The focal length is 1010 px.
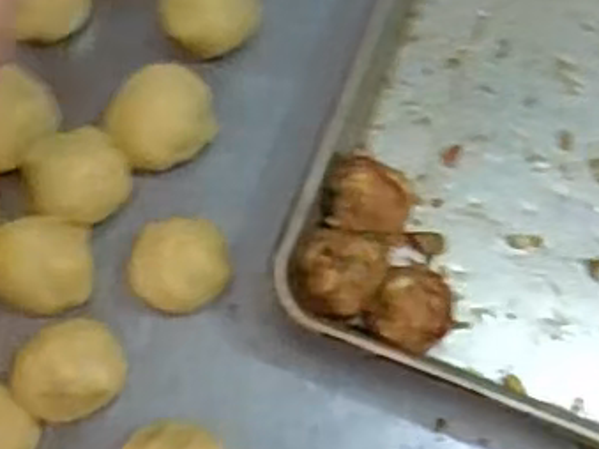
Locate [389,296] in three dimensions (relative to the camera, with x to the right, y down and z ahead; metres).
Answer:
(0.045, 0.036, 0.508)

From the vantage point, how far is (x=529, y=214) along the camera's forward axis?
1.828 ft

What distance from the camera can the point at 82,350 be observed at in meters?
0.52

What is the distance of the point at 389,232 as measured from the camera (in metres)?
0.53

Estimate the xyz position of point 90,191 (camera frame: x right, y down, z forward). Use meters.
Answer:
(-0.114, -0.018, 0.546)

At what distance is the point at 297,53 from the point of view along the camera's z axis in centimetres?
60.4

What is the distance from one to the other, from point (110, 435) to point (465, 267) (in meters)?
0.21

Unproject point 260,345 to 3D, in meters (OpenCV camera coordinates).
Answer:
(-0.022, 0.068, 0.565)

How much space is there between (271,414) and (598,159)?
0.23 meters

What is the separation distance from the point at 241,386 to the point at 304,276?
8.7cm

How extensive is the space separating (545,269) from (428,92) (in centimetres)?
11.8

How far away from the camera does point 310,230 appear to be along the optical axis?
52.7cm

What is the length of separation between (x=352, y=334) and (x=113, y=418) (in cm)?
15.2

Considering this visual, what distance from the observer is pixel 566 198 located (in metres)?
0.56

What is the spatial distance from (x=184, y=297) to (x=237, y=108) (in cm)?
13.0

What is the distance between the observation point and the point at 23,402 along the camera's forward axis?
52.3 centimetres

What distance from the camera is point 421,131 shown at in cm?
56.9

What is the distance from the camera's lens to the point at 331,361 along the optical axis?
0.57m
